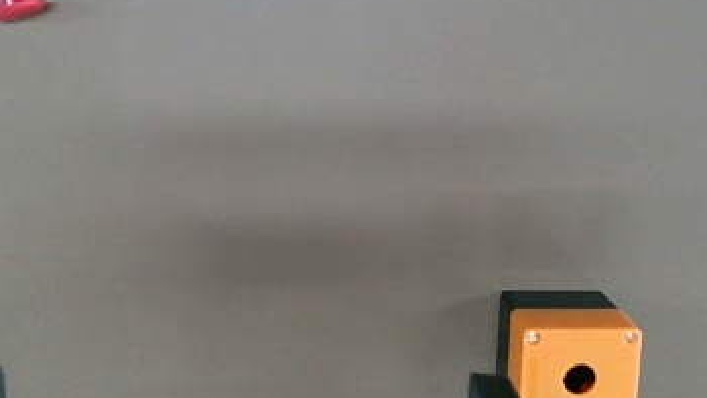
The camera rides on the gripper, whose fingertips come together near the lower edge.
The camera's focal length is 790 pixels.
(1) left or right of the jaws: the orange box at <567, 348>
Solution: Right
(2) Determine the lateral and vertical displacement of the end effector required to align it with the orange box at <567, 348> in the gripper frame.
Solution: Right by 19.1 cm; down by 14.0 cm
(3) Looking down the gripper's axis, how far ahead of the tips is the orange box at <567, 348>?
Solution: 33.1 cm
